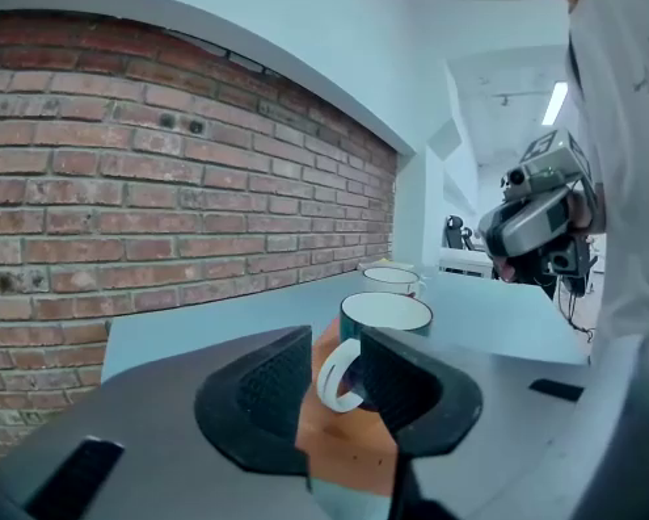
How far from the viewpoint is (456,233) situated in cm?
224.0

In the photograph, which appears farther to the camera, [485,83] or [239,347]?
[485,83]

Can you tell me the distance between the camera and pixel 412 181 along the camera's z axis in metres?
1.03

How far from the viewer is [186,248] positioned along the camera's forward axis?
421 mm

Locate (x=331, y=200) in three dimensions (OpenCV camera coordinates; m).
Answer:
(0.024, -0.227, 0.731)

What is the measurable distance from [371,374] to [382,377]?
11 mm

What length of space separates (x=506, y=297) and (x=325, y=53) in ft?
3.29

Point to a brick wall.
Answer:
[110, 188]

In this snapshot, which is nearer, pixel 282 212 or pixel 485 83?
pixel 282 212

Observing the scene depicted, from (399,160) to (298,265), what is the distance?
2.982 feet

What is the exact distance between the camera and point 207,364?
0.07 meters

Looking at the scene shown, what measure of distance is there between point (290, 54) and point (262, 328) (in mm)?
665

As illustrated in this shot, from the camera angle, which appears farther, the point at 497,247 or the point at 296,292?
the point at 296,292

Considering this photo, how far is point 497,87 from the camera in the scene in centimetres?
145.4

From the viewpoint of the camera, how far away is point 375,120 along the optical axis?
666mm

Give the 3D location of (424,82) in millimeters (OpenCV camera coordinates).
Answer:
(602, -1066, 833)

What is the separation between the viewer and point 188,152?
372 mm

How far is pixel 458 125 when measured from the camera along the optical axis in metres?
0.91
